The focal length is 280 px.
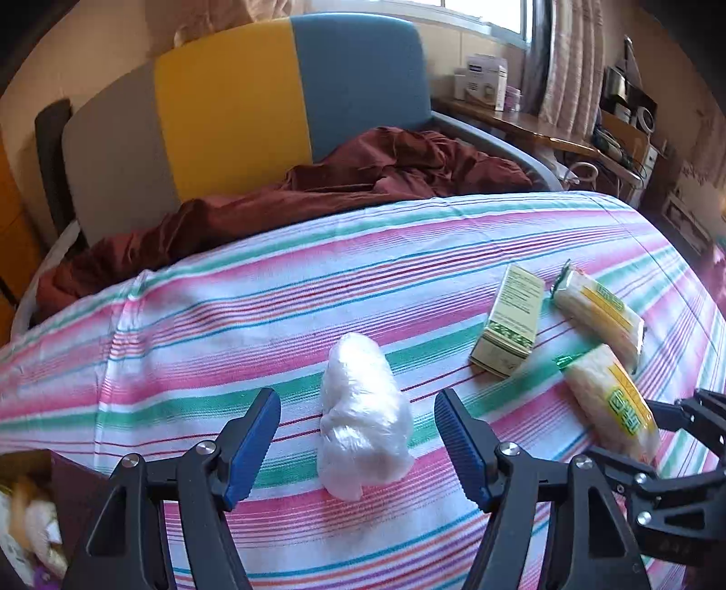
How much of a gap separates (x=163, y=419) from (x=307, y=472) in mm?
95

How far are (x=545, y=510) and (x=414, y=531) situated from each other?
72 millimetres

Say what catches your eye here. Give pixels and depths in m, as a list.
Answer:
- striped cloth (227,318): 0.180 m

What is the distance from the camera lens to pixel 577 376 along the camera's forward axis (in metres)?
0.131

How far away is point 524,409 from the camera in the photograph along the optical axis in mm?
135

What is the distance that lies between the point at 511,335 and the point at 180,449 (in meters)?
0.192

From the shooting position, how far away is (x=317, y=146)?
62.5 cm

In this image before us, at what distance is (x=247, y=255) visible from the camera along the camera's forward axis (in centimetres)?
22.5

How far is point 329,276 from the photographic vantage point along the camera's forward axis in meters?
0.205

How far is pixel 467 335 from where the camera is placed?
0.557ft

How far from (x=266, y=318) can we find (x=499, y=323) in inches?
5.68

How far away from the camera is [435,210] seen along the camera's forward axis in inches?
10.48

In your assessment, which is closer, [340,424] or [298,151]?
[340,424]

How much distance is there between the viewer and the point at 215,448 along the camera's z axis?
71mm

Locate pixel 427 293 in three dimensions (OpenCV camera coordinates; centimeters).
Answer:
(5.0, -1.7, 19.3)

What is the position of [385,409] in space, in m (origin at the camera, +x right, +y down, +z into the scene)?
(0.011, 0.036, 0.105)

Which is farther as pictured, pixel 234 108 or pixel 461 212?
pixel 234 108

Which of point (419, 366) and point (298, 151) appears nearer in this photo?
point (419, 366)
